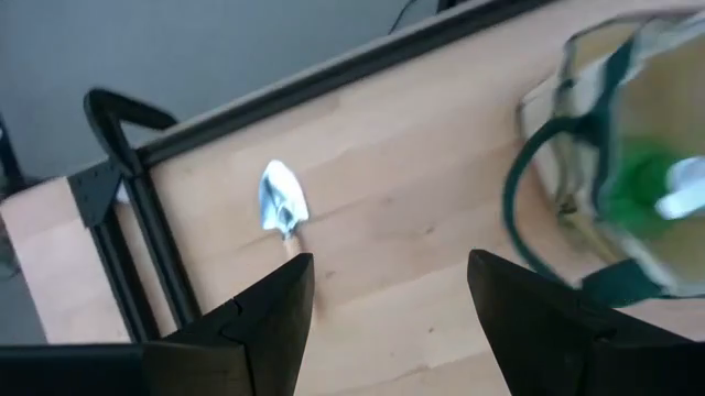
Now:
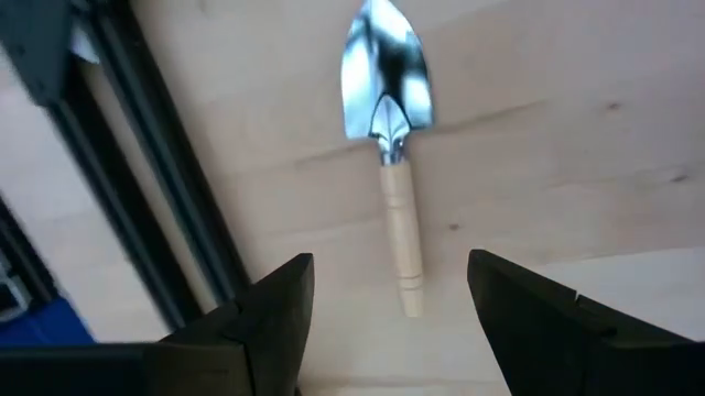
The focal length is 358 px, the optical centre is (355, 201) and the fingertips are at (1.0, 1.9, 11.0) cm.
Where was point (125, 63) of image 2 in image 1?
[144, 201]
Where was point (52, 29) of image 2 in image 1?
[109, 186]
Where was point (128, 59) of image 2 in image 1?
[146, 199]
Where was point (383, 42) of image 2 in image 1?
[279, 180]
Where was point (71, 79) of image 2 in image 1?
[109, 213]
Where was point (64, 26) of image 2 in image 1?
[116, 184]
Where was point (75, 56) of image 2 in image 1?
[115, 201]
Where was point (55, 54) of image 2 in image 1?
[106, 199]
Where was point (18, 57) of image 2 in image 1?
[83, 202]
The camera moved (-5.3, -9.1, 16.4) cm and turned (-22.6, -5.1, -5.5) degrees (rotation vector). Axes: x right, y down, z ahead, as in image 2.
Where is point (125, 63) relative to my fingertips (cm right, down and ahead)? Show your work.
In image 1: (144, 201)
Lens distortion: small
With the camera's turn undone = (144, 201) rotated by (22.6, 5.1, 5.5) degrees = (176, 35)
Disparity in x = 176 - 125 = 51 px
Pixels from centre = 176 - 355 = -179 px
Depth = (focal length * move right - pixels from centre * move ahead) / disparity = (358 * (-5.3) - (-179) * 16.4) / 51 = (-1897.4 - (-2935.6)) / 51 = 1038.2 / 51 = 20.4 cm
Right of the camera ~ -13.3 cm
Down from the camera ~ -8.0 cm
Offset = (right, down, depth) - fingertips = (-13.3, -8.0, 20.4) - (1.0, 1.9, 11.0) = (-14.3, -9.9, 9.4) cm
Between the fingers? no
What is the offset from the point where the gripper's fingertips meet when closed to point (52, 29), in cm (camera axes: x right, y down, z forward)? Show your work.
In image 1: (109, 186)
Lens distortion: small
With the camera's turn undone = (109, 186) rotated by (22.6, 5.1, 5.5) degrees = (139, 15)
Disparity in x = 139 - 52 = 87 px
Pixels from centre = 139 - 355 = -216 px
Depth = (focal length * move right - pixels from centre * move ahead) / disparity = (358 * (-5.3) - (-216) * 16.4) / 87 = (-1897.4 - (-3542.4)) / 87 = 1645 / 87 = 18.9 cm
Right of the camera ~ -16.2 cm
Down from the camera ~ -9.2 cm
Offset = (right, down, depth) - fingertips = (-16.2, -9.2, 18.9) - (1.0, 1.9, 11.0) = (-17.2, -11.1, 7.9) cm
Between the fingers? no
